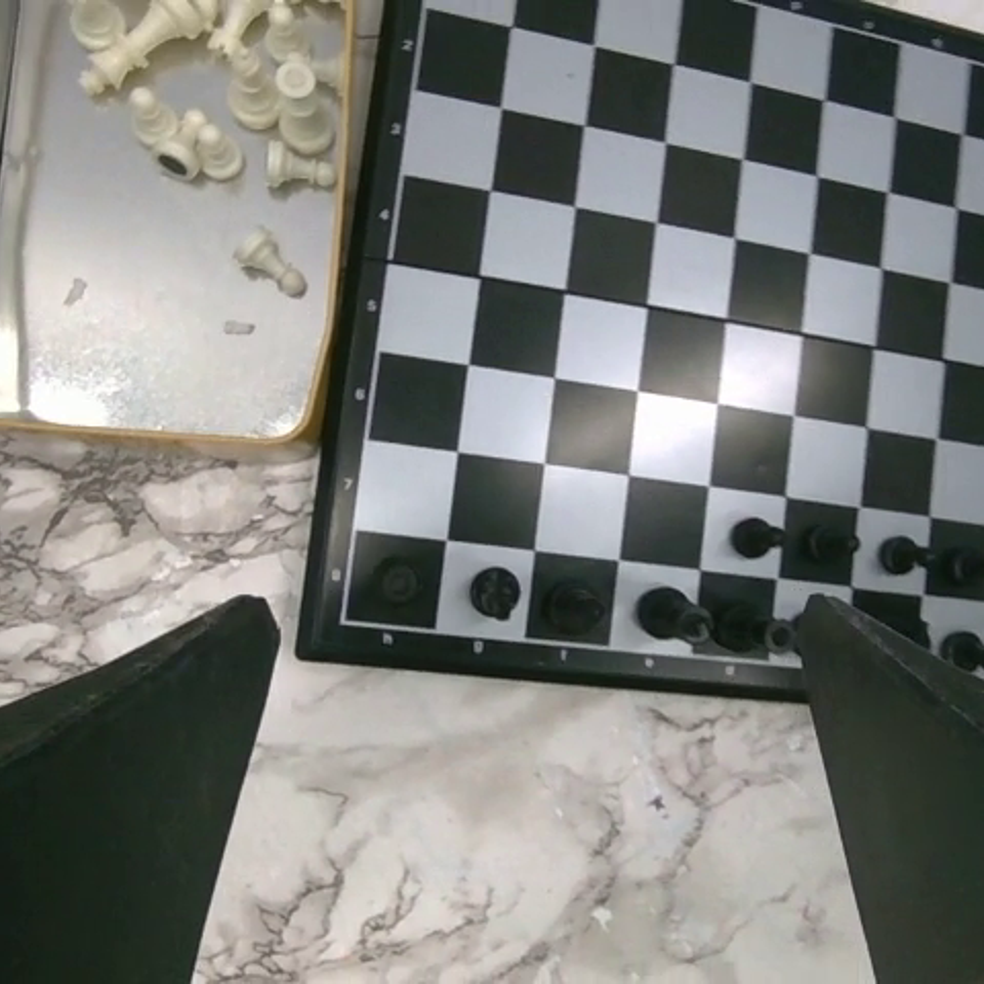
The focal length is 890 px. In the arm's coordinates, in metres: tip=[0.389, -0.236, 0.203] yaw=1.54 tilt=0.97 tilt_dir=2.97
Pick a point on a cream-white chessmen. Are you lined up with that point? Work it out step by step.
Cream-white chessmen: pixel (255, 93)
Going straight down, the gripper lands at: (453, 596)
Gap right in the image ≈ -0.072 m
Gap up in the image ≈ 0.176 m
Image right, in the arm's axes = (cos(yaw), sin(yaw)) = (cos(1.54), sin(1.54)) = (0.031, 1.000)
Image up, in the arm's axes = (-sin(yaw), cos(yaw)) = (-1.000, 0.031)
Move = gap right × image right + gap up × image up = -0.072 × (0.031, 1.000) + 0.176 × (-1.000, 0.031) = (-0.178, -0.067) m
Goal = tip + move = (0.389, -0.236) + (-0.178, -0.067) = (0.211, -0.303) m
Length of the move = √((-0.178)² + (-0.067)²) = 0.190 m
Lined up (within 0.02 m)? 0.190 ≥ 0.02, so no
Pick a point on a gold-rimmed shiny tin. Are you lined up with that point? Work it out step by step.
Gold-rimmed shiny tin: pixel (111, 329)
Going straight down, the gripper lands at: (453, 596)
Gap right in the image ≈ -0.119 m
Gap up in the image ≈ 0.092 m
Image right, in the arm's axes = (cos(yaw), sin(yaw)) = (cos(1.54), sin(1.54)) = (0.031, 1.000)
Image up, in the arm's axes = (-sin(yaw), cos(yaw)) = (-1.000, 0.031)
Move = gap right × image right + gap up × image up = -0.119 × (0.031, 1.000) + 0.092 × (-1.000, 0.031) = (-0.096, -0.116) m
Goal = tip + move = (0.389, -0.236) + (-0.096, -0.116) = (0.293, -0.352) m
Length of the move = √((-0.096)² + (-0.116)²) = 0.151 m
Lined up (within 0.02 m)? 0.151 ≥ 0.02, so no
